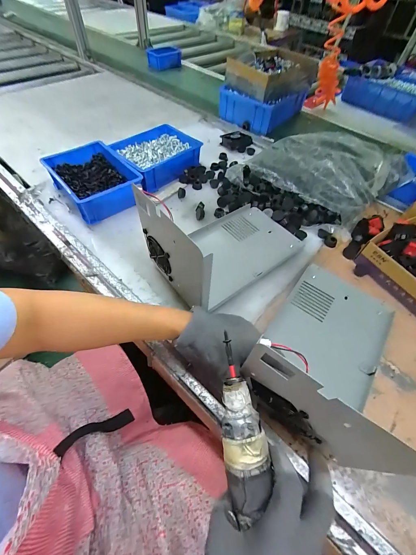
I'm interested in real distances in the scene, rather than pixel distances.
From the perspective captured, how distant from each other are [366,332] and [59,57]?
1.79 meters

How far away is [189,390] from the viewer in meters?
0.34

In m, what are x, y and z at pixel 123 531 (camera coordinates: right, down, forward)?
(-0.109, 0.326, 0.313)

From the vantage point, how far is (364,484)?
29.3cm

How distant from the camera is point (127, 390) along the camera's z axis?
459 mm

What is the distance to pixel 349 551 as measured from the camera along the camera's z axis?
0.839 feet

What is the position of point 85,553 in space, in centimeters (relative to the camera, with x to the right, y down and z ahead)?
(-14.7, 33.2, 29.4)

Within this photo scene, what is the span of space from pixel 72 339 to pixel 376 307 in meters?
0.47

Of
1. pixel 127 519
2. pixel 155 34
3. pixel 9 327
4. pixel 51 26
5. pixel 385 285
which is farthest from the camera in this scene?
pixel 155 34

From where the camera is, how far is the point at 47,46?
128.6 cm

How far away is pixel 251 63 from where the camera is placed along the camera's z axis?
0.79 metres

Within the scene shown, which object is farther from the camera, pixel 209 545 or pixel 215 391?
pixel 215 391

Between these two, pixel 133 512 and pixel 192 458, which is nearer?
pixel 133 512

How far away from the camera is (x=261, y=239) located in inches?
19.98

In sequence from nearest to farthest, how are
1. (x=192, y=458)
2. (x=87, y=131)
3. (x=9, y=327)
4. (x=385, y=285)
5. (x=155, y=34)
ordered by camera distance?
(x=9, y=327) < (x=192, y=458) < (x=385, y=285) < (x=87, y=131) < (x=155, y=34)

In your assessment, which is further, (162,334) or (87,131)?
(87,131)

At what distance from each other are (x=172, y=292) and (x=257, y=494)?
292 millimetres

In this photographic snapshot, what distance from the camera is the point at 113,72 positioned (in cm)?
109.0

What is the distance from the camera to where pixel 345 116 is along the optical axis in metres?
0.98

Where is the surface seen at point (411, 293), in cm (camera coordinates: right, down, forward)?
(35.2, 2.8, 42.2)

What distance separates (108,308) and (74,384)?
227 mm

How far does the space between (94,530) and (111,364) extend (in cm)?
22.9

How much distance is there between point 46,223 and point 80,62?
3.728ft
